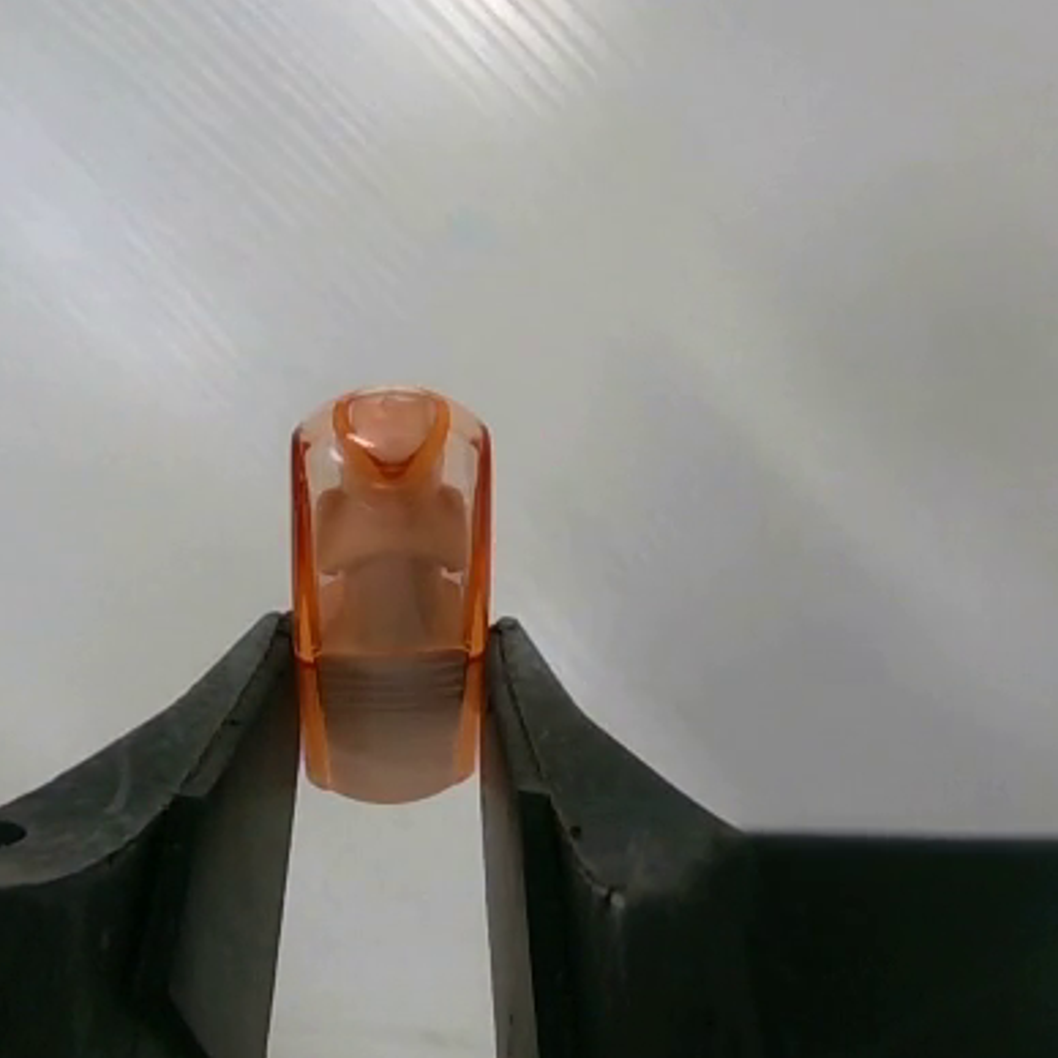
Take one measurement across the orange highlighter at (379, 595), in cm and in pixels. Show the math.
True span ≈ 2.3 cm
Opposite edges: (293, 595), (486, 595)
Apparent span = 486 - 293 = 193 px
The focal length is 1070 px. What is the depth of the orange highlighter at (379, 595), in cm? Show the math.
Distance = focal length * true span / apparent span = 1070 * 2.3 / 193 = 12.8 cm
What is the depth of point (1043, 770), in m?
0.285
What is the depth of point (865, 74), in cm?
24.5
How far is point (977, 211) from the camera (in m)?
0.248
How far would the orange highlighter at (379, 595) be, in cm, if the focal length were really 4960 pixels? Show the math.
Distance = focal length * true span / apparent span = 4960 * 2.3 / 193 = 59.1 cm
